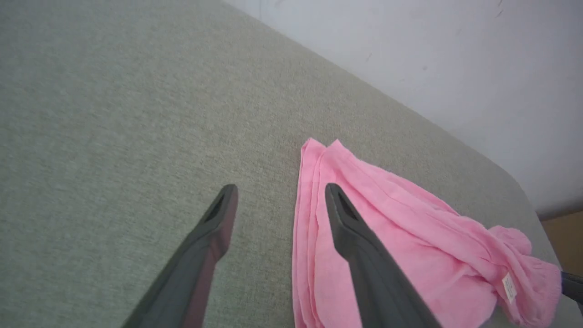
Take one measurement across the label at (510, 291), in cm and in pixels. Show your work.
Actual span: about 2.6 cm
Edges: (506, 275), (513, 300)
Span in pixels = sqrt((513 - 506)^2 + (300 - 275)^2) = 26 px
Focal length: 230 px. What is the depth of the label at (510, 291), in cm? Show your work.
Depth = focal length * actual span / span in pixels = 230 * 2.6 / 26 = 23.0 cm
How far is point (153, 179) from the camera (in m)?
0.164
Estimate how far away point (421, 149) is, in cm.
34.7
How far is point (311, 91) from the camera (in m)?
0.294
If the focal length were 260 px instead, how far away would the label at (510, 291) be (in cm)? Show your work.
Depth = focal length * actual span / span in pixels = 260 * 2.6 / 26 = 26.0 cm
